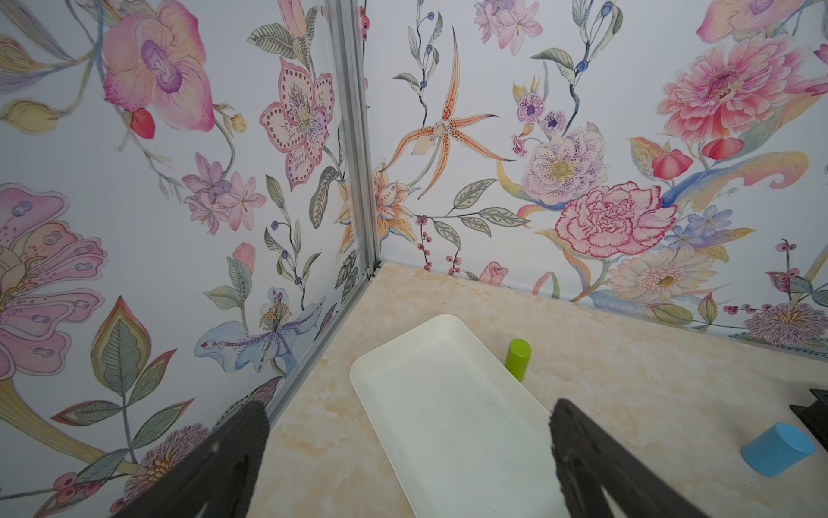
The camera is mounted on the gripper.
[request] How far sideways, vertically and forward or back is the white tray @ x=461, y=425 from the tool tip (cm)? Roughly is fine.
[reply] 7 to the right; 27 down; 18 forward
[request] Looking at the gripper, is the small green cylinder @ x=519, y=355 off to its left or its right?
[reply] right
[request] How much more forward travel do the fingers need to be level with the small green cylinder @ x=519, y=355 (cm)? Roughly is fine. Digits only.
[reply] 23
